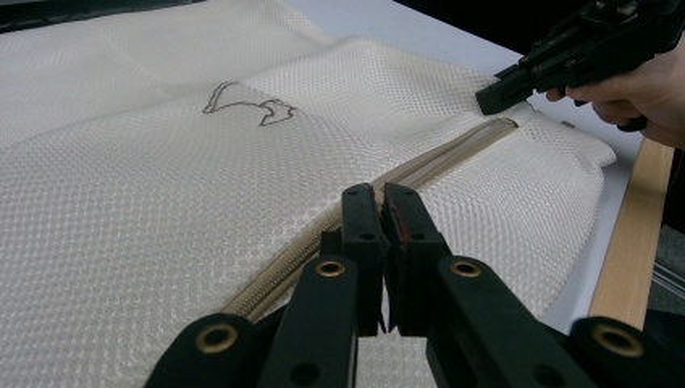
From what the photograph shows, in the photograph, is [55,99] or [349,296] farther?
[55,99]

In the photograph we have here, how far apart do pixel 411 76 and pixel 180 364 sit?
34.6 cm

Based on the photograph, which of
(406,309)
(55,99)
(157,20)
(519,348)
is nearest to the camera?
(519,348)

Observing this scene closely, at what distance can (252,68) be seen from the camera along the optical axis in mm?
354

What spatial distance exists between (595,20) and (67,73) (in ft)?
1.42

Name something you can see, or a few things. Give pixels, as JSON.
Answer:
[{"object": "zipper", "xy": [437, 162]}]

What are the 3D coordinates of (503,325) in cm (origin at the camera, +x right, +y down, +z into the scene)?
(2.6, 2.1, 5.7)

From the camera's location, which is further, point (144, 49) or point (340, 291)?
point (144, 49)

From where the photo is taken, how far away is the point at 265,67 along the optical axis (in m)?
0.36

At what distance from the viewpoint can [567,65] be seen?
0.27 meters

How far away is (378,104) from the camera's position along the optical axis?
13.18 inches

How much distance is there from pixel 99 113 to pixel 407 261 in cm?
29.5

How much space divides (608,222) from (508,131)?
0.13 meters

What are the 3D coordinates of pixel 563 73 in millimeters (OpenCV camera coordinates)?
(177, -97, 279)

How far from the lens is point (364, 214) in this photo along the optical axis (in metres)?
0.09

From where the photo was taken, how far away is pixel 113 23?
1.181 ft

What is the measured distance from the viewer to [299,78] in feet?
1.10

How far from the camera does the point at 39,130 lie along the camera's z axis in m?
0.25
